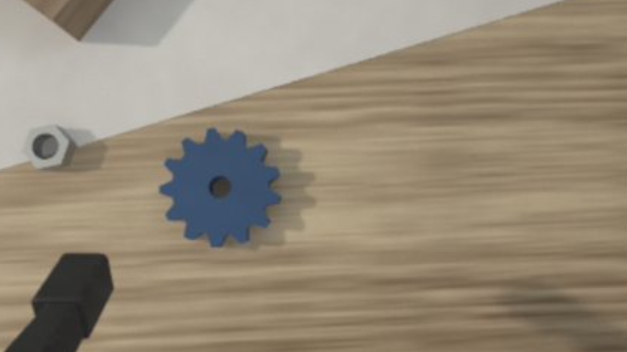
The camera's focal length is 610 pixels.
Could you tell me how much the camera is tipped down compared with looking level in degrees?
85
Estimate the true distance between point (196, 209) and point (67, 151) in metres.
0.04
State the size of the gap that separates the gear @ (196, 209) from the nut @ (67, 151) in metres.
0.03
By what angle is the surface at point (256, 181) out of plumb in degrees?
90
